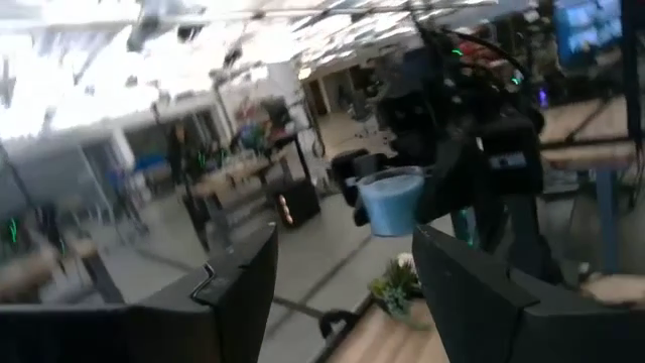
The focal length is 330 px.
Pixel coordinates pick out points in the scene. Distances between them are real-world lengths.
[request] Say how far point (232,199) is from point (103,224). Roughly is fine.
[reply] roughly 1.5 metres
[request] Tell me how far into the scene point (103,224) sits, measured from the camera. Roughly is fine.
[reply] roughly 3.7 metres
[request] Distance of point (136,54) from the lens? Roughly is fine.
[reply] roughly 3.6 metres
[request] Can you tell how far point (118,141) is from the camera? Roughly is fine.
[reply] roughly 3.7 metres
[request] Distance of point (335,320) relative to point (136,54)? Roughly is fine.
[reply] roughly 3.9 metres
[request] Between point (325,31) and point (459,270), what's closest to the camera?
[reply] point (459,270)
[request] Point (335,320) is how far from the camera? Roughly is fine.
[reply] roughly 0.8 metres
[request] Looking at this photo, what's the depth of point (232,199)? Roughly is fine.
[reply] roughly 3.7 metres
